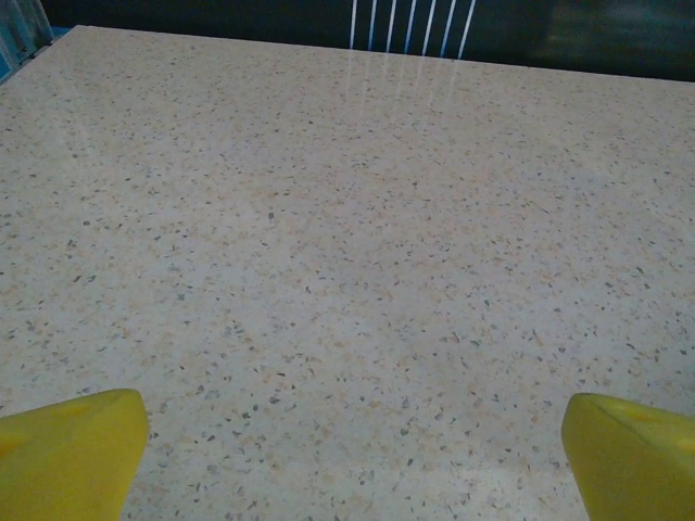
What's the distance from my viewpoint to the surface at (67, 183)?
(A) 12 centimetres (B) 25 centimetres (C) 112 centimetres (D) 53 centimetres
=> (B) 25 centimetres
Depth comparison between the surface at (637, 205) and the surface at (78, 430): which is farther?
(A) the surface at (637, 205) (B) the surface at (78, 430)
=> (A) the surface at (637, 205)
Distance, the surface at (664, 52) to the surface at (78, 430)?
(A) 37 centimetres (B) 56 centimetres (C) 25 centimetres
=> (B) 56 centimetres
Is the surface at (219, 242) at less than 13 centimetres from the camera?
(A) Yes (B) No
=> (B) No
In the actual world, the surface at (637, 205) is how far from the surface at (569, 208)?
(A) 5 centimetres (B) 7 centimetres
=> (A) 5 centimetres
